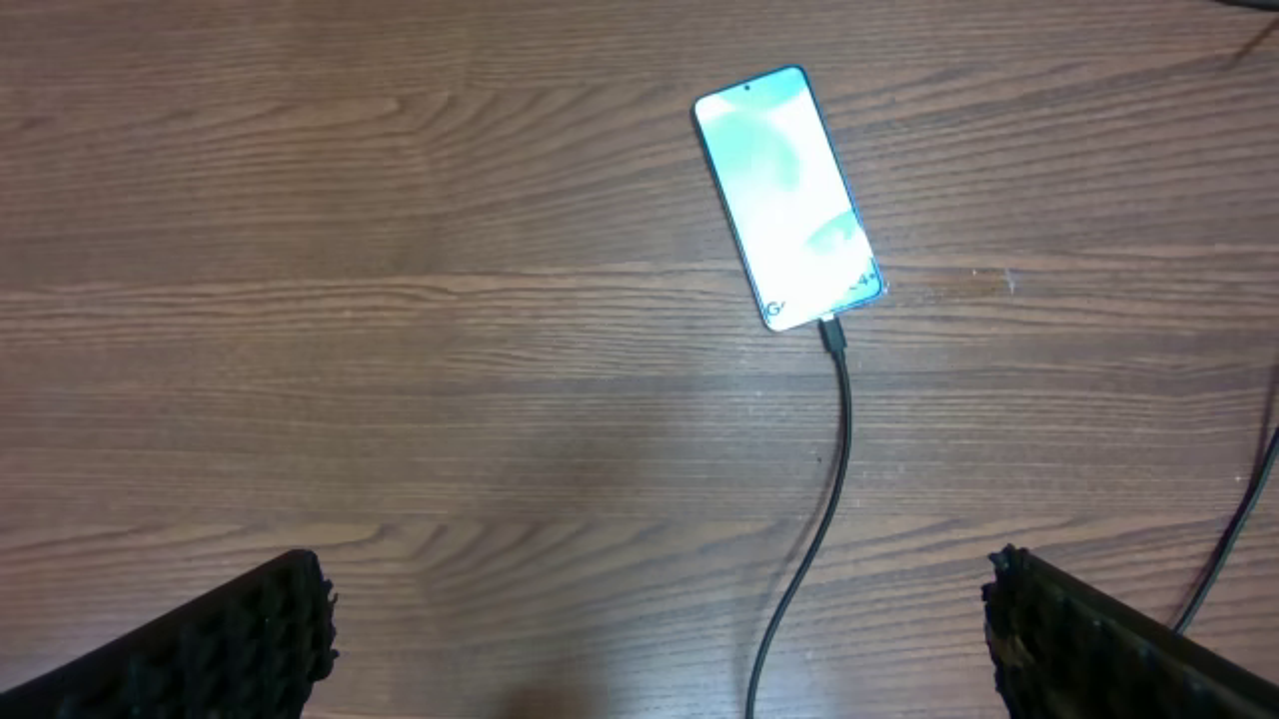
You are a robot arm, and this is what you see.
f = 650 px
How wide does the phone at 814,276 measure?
It's about 0.075 metres across.

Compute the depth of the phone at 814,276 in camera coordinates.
0.399 metres or so.

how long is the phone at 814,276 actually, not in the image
It's 0.156 metres long.

